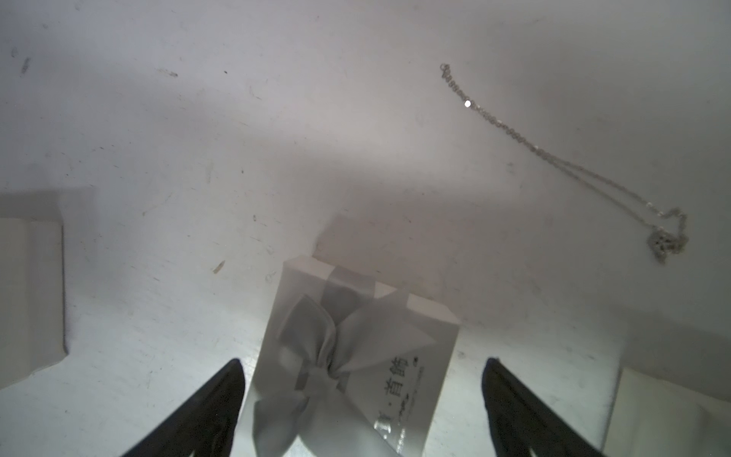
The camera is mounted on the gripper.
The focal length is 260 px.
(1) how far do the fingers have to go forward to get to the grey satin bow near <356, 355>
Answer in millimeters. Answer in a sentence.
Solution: Looking down the gripper's axis, the fingertips are behind the grey satin bow near <356, 355> by 5mm.
